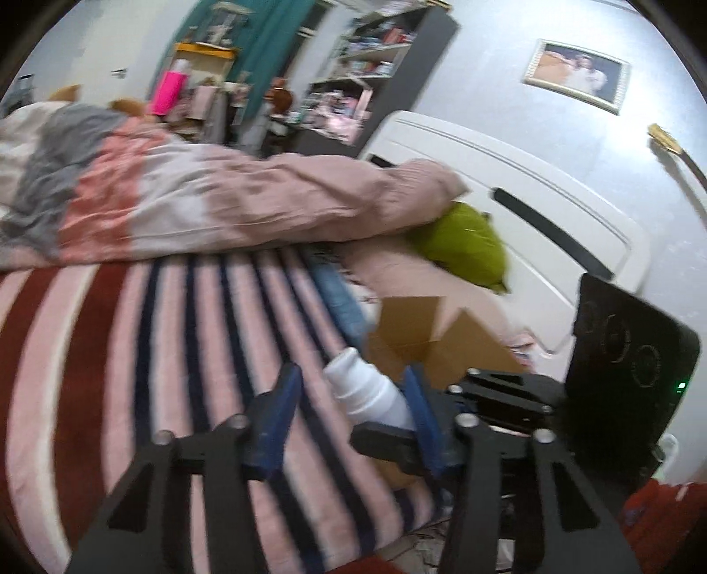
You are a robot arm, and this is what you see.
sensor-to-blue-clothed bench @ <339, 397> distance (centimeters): not in frame
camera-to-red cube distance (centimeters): not in this picture
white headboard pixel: <508, 186>
